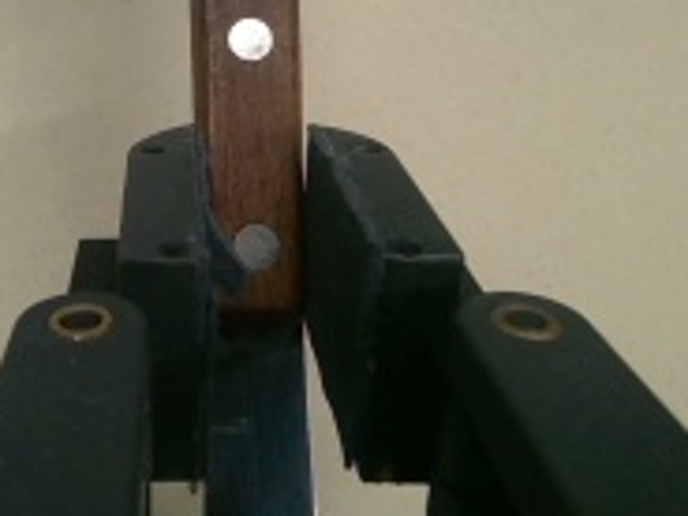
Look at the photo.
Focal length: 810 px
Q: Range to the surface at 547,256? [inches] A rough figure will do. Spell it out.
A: Seven inches.
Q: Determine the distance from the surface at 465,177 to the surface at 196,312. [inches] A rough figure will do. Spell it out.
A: Four inches.
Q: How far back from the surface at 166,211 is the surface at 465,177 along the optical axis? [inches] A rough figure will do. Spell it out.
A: Three inches.
